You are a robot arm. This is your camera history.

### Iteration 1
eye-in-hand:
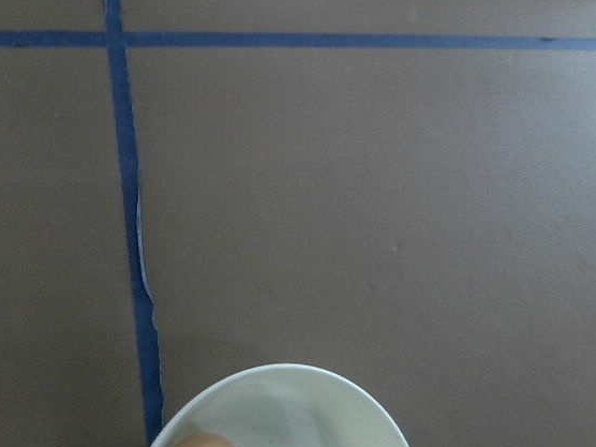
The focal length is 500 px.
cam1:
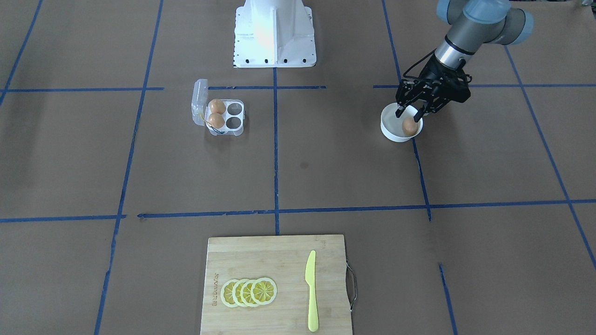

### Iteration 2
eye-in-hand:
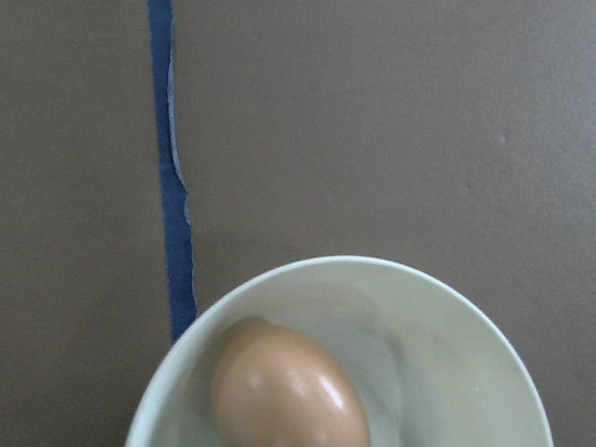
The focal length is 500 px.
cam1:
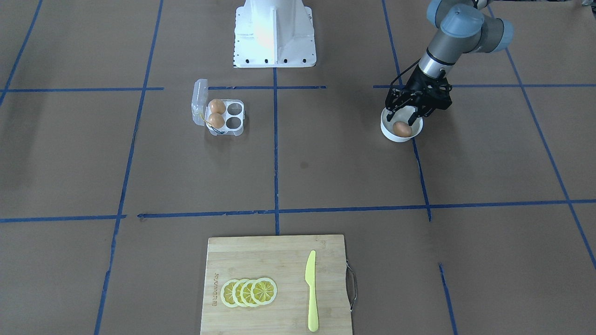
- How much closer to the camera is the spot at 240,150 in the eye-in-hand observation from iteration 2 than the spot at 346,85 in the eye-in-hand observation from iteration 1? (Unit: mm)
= 108
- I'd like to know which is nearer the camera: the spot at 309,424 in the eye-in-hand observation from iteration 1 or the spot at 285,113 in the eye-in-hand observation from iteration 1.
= spot at 309,424 in the eye-in-hand observation from iteration 1
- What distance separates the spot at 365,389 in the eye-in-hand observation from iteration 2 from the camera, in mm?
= 186
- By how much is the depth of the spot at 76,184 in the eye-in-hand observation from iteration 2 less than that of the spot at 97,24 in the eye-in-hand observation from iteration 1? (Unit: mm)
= 85
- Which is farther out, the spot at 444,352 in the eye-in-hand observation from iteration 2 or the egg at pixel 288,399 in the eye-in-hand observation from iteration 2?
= spot at 444,352 in the eye-in-hand observation from iteration 2
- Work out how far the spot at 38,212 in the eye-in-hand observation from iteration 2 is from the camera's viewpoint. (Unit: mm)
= 183
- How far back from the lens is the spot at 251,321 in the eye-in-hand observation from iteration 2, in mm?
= 173
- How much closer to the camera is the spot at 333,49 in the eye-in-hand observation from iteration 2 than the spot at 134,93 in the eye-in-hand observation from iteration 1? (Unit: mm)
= 54
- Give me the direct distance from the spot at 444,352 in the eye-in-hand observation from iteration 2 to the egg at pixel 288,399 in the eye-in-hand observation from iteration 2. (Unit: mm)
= 60
